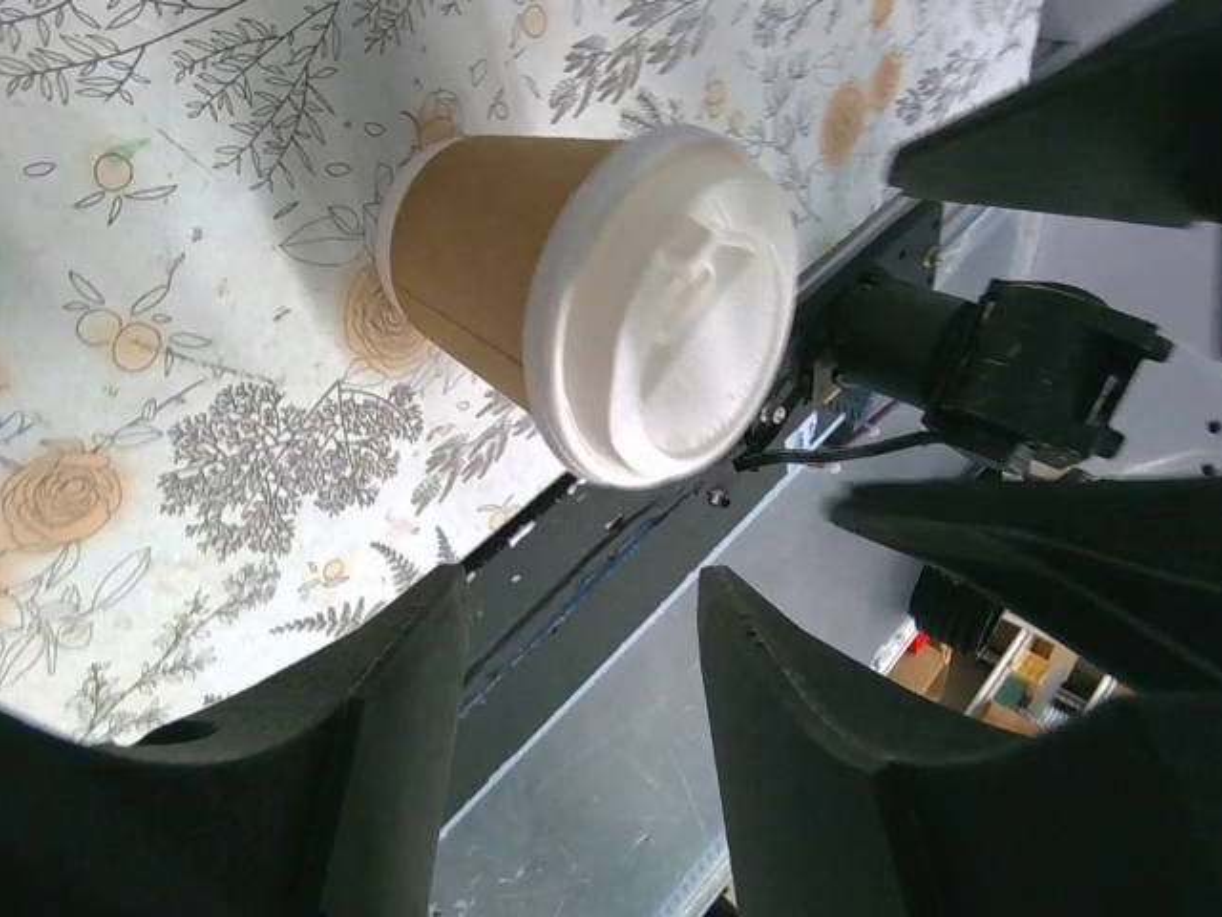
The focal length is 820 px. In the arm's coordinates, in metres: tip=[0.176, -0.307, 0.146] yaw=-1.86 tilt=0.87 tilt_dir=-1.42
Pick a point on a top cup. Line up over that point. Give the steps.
Top cup: pixel (585, 258)
Going straight down, the gripper lands at: (242, 365)
Error right in the image: about 0.036 m
Error up in the image: about 0.042 m
Image right, in the arm's axes = (cos(yaw), sin(yaw)) = (cos(-1.86), sin(-1.86)) = (-0.285, -0.958)
Image up, in the arm's axes = (-sin(yaw), cos(yaw)) = (0.958, -0.285)
Move = error right * image right + error up * image up = 0.036 * (-0.285, -0.958) + 0.042 * (0.958, -0.285) = (0.030, -0.046) m
New position = tip + move = (0.176, -0.307) + (0.030, -0.046) = (0.206, -0.353) m
Distance to move = sqrt(0.030^2 + (-0.046)^2) = 0.055 m
Lined up before the move (within 0.02 m)? 0.055 >= 0.02, so no
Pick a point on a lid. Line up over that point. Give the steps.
Lid: pixel (663, 281)
Going straight down, the gripper lands at: (242, 365)
Error right in the image: about 0.053 m
Error up in the image: about 0.035 m
Image right, in the arm's axes = (cos(yaw), sin(yaw)) = (cos(-1.86), sin(-1.86)) = (-0.285, -0.958)
Image up, in the arm's axes = (-sin(yaw), cos(yaw)) = (0.958, -0.285)
Move = error right * image right + error up * image up = 0.053 * (-0.285, -0.958) + 0.035 * (0.958, -0.285) = (0.018, -0.061) m
New position = tip + move = (0.176, -0.307) + (0.018, -0.061) = (0.194, -0.368) m
Distance to move = sqrt(0.018^2 + (-0.061)^2) = 0.064 m
Lined up before the move (within 0.02 m)? 0.064 >= 0.02, so no
